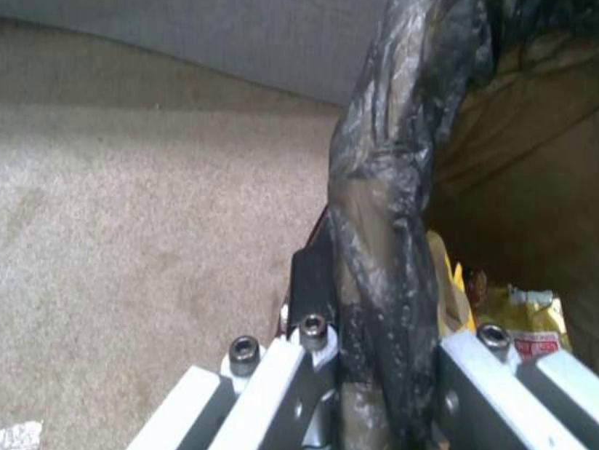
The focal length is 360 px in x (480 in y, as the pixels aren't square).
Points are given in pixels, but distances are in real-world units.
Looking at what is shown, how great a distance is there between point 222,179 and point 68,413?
262 mm

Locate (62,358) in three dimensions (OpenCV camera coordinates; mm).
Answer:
(-247, 105, 372)

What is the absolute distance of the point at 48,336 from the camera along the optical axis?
14.94 inches

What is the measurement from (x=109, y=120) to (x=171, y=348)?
27.6cm

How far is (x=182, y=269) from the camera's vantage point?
429mm

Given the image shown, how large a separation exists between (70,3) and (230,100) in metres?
0.256

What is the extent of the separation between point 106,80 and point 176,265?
26.8 cm

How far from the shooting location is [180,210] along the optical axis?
0.463 metres

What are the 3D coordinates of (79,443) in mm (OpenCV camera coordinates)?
(-212, 157, 343)

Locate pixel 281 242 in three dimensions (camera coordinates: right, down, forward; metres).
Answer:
(-0.023, 0.018, 0.459)

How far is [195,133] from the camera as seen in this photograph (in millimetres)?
519

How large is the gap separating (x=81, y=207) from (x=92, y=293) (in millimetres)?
94

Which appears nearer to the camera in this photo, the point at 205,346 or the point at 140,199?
the point at 205,346

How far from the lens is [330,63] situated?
0.521m

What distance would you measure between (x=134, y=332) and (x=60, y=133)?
9.91 inches

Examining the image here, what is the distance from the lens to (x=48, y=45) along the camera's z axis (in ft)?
1.814

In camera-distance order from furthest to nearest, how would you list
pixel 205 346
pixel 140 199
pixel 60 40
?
pixel 60 40
pixel 140 199
pixel 205 346

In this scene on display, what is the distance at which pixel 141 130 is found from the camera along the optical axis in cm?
50.9

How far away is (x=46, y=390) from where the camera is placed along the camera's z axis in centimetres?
35.8

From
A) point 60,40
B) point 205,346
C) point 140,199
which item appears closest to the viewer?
point 205,346

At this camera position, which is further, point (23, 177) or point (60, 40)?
point (60, 40)

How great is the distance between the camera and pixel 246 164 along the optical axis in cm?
50.6

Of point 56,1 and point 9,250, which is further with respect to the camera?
point 56,1
